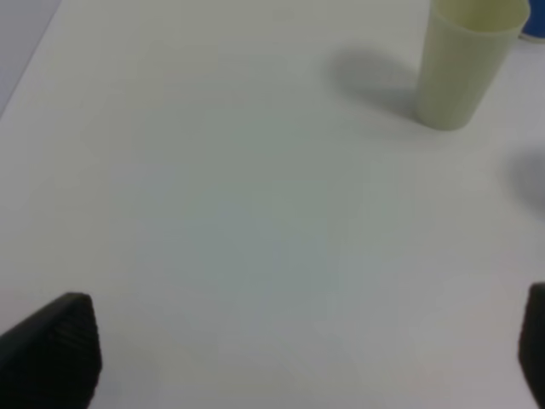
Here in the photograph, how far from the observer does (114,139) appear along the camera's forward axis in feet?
1.464

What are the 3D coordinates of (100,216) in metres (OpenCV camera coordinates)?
(-0.134, 0.006, 0.396)

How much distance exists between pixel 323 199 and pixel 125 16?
31.4 cm

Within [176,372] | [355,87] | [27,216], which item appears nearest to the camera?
[176,372]

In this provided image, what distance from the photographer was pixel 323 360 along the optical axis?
32.7 cm

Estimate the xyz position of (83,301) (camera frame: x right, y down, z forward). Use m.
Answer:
(-0.045, 0.022, 0.121)

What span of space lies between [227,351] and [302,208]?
127 millimetres

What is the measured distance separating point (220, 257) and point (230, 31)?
272mm

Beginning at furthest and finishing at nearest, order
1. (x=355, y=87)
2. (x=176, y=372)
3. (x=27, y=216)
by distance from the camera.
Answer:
(x=355, y=87) → (x=27, y=216) → (x=176, y=372)

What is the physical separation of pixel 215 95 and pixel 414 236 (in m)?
0.224

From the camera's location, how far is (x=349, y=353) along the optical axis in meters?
0.331

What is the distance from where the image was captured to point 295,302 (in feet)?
1.157

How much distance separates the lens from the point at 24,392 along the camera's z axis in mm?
99

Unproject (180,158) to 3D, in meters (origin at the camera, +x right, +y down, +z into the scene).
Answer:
(-0.081, -0.041, 0.433)

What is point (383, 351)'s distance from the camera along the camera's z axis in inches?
13.08

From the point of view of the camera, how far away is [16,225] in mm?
389

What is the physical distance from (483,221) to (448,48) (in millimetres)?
131

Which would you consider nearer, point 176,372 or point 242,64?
point 176,372

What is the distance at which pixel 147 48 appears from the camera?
519mm

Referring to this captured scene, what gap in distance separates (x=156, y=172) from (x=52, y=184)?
8.1cm

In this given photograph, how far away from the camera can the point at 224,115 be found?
0.465 metres

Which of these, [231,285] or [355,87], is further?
[355,87]

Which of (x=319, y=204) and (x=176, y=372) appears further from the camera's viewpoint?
(x=319, y=204)
